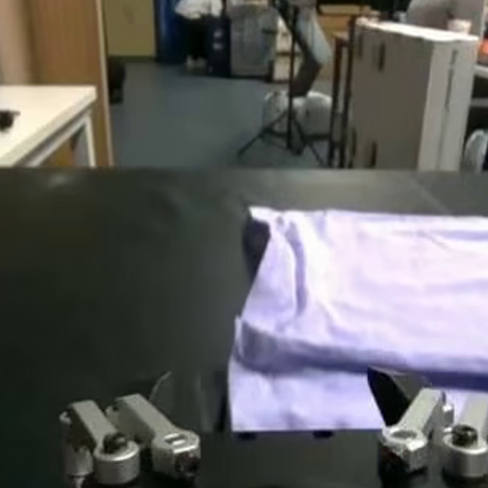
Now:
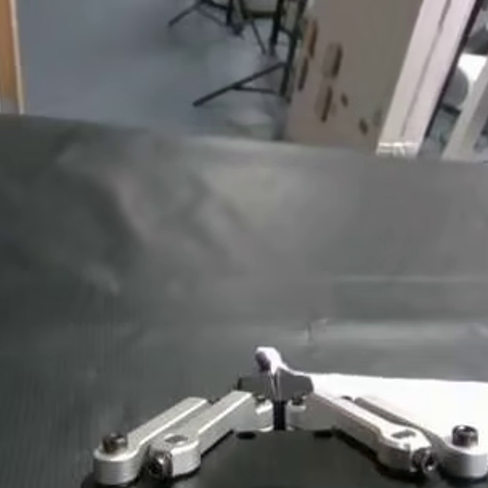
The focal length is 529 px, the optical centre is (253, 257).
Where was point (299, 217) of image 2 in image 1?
[286, 199]
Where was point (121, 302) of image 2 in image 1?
[171, 235]
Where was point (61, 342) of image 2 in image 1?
[138, 248]
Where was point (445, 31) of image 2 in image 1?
[452, 111]
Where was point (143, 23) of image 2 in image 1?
[216, 155]
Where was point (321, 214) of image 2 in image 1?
[301, 198]
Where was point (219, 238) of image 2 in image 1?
[232, 210]
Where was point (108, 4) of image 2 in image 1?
[186, 144]
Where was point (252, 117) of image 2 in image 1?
hidden
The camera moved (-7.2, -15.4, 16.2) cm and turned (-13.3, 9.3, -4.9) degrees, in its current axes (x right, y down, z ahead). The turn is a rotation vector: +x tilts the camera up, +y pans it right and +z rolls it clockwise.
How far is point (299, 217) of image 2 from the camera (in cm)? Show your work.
Same point in image 1: (286, 199)
Lens distortion: small
With the camera's turn undone = (286, 199) rotated by (13.3, -9.3, 4.9) degrees = (210, 68)
Shift in y = 68 - 217 = -149 px
Pixels from centre = 68 - 257 = -189 px
Depth = (focal length * move down - pixels from centre * move ahead) / shift = (529 * (-15.4) - (-189) * 16.2) / (-149) = (-8146.6 - (-3061.8)) / (-149) = -5084.8 / (-149) = 34.1 cm
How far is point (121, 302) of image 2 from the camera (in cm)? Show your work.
Same point in image 1: (171, 235)
Lens distortion: small
With the camera's turn undone = (171, 235) rotated by (13.3, -9.3, 4.9) degrees = (82, 93)
Shift in y = 93 - 302 = -209 px
Pixels from centre = 93 - 257 = -164 px
Depth = (focal length * move down - pixels from centre * move ahead) / shift = (529 * (-15.4) - (-164) * 16.2) / (-209) = (-8146.6 - (-2656.8)) / (-209) = -5489.8 / (-209) = 26.3 cm
